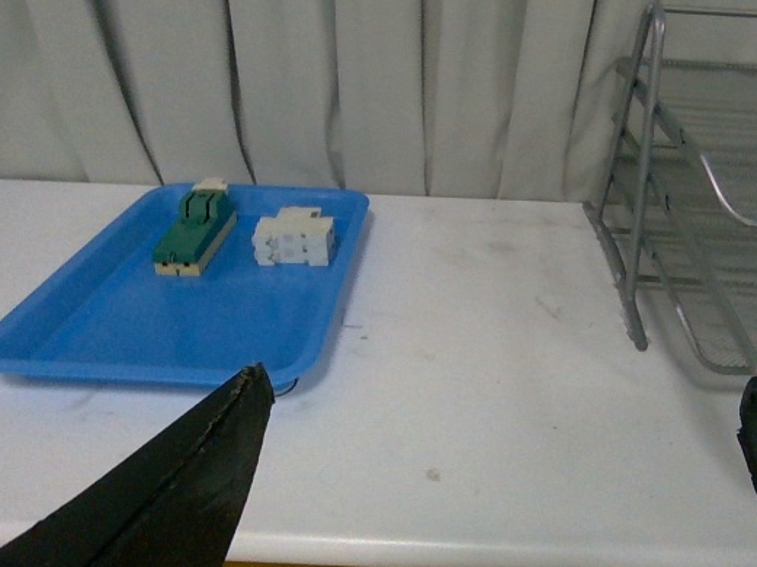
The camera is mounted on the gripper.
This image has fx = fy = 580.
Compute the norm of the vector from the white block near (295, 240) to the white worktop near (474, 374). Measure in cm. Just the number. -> 23.9
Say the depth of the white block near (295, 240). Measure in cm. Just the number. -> 59.3
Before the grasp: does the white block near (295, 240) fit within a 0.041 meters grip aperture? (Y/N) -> N.
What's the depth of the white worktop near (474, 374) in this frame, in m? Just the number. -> 0.478
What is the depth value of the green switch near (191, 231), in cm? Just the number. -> 60.4
